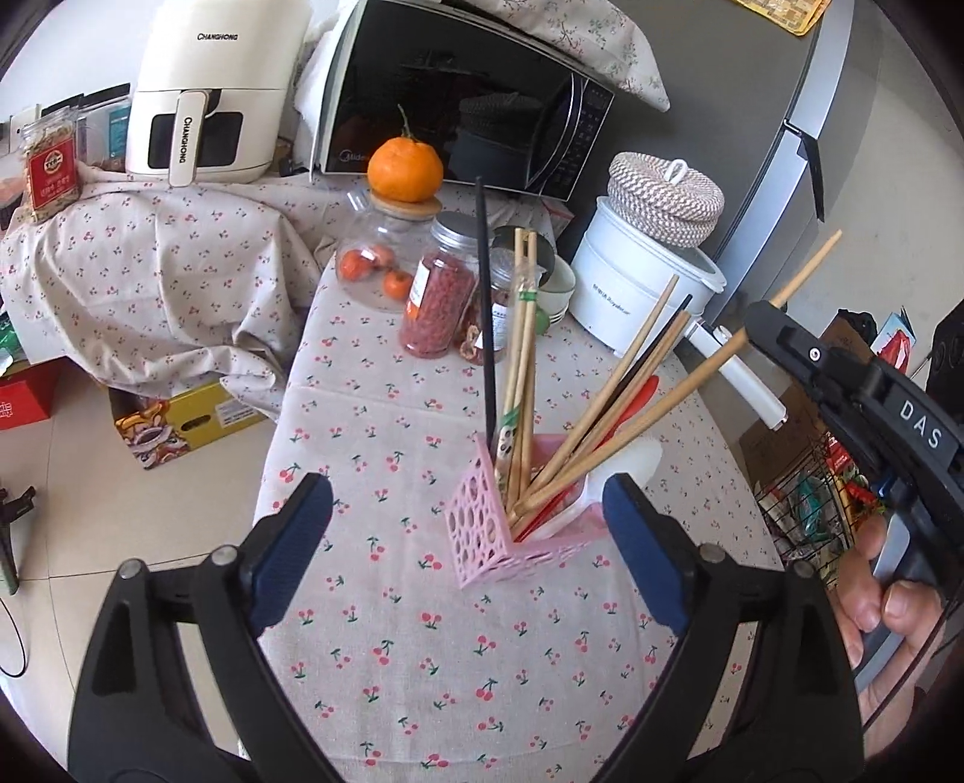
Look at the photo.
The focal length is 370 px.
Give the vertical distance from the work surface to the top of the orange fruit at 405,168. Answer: About 19.0 centimeters
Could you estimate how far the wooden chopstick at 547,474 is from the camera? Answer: About 21.5 centimeters
